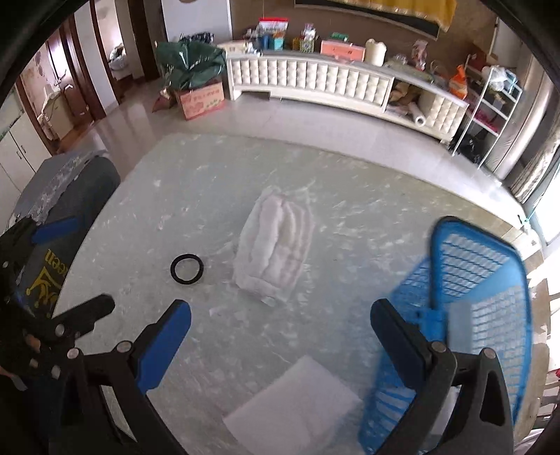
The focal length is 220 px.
Of the two, the surface at (x=157, y=375) and the surface at (x=272, y=381), the one nearest the camera is the surface at (x=157, y=375).
The estimated depth of the surface at (x=182, y=247) from the camera is 27.8 centimeters.
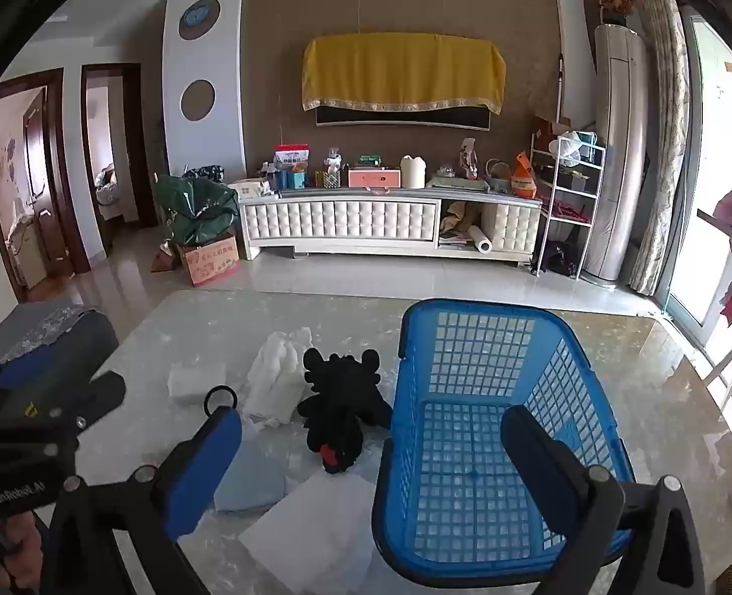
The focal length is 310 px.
Of the two, the surface at (x=208, y=147) and the surface at (x=401, y=453), the one nearest the camera is the surface at (x=401, y=453).
The estimated depth of the surface at (x=312, y=436) from the camera is 29.1 centimeters.
